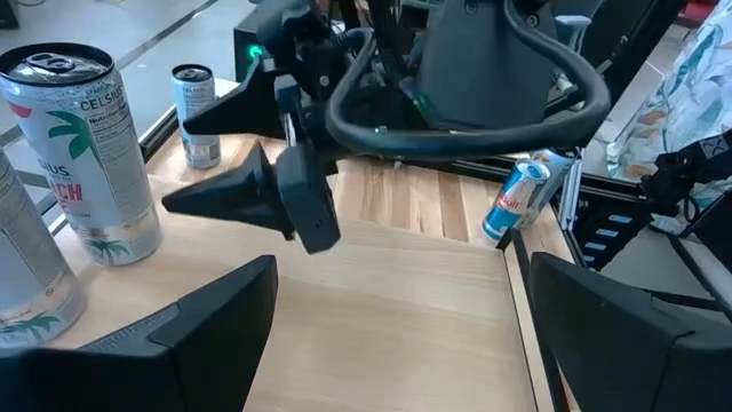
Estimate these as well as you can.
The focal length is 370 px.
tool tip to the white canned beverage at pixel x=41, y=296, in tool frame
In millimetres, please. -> Left: 208 millimetres, then down: 71 millimetres, then forward: 93 millimetres.
